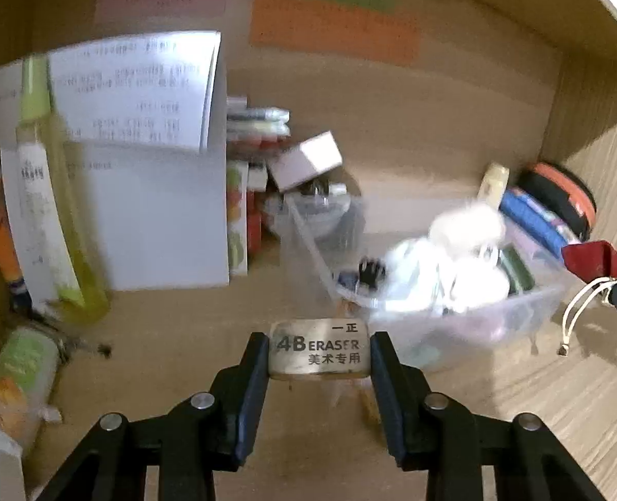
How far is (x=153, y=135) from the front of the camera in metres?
0.166

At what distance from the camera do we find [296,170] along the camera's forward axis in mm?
307

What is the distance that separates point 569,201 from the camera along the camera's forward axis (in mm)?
357

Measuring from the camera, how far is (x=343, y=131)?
372mm

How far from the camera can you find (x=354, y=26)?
0.297 m

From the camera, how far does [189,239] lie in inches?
10.13

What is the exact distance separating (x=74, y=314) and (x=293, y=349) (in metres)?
0.220

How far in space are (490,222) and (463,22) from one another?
0.935 ft

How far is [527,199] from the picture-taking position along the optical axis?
0.411 m

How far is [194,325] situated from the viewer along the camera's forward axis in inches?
9.61

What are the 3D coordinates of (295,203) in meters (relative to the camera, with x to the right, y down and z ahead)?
(-0.012, -0.042, 0.278)

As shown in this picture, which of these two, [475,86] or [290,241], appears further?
[475,86]

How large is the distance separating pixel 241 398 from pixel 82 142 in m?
0.203

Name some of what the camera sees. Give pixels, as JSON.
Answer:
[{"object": "clear plastic bin", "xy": [486, 312]}, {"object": "yellow-green bottle", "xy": [48, 196]}]

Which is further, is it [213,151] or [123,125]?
[213,151]

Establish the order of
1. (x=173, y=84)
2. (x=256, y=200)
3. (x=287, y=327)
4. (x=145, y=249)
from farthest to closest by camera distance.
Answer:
(x=256, y=200) > (x=145, y=249) > (x=173, y=84) > (x=287, y=327)

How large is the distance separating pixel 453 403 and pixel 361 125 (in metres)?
0.364

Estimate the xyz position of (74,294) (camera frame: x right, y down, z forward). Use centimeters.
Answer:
(-19.0, 3.3, 20.3)
